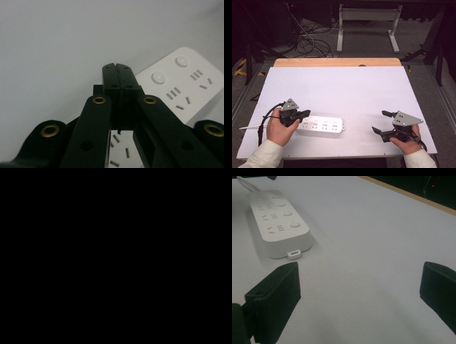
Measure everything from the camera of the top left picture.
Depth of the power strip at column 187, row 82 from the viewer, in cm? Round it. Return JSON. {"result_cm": 17}
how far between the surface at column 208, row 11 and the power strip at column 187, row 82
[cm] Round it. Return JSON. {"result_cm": 23}
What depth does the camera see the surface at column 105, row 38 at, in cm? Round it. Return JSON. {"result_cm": 23}
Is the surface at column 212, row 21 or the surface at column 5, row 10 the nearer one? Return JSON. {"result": "surface at column 5, row 10"}
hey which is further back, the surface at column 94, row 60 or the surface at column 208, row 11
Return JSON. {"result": "surface at column 208, row 11"}
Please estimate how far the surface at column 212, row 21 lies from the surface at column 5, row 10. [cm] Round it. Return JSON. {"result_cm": 37}
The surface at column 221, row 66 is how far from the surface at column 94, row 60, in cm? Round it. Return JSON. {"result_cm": 19}
